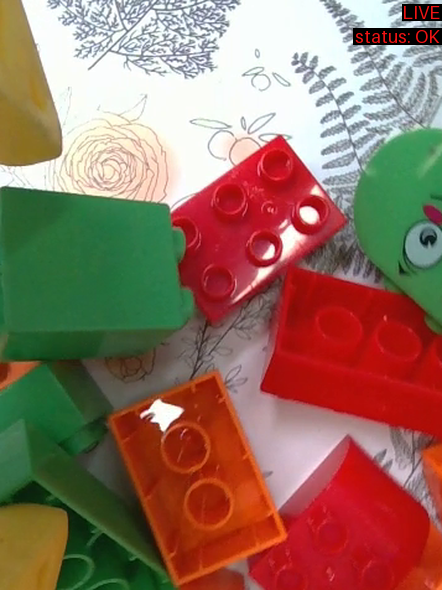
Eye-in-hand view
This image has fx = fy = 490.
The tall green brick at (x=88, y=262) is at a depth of 104 millimetres.
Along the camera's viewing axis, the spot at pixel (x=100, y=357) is 150 millimetres out.
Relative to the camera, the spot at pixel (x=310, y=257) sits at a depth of 154 millimetres.
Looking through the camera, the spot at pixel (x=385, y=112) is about 160 millimetres away.
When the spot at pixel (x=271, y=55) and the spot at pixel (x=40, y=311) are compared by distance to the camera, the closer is the spot at pixel (x=40, y=311).
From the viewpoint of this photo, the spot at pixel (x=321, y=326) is 126 millimetres away.
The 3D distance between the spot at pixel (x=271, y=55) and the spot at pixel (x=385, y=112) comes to 42 millimetres.
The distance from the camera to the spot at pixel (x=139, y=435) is 125 millimetres.
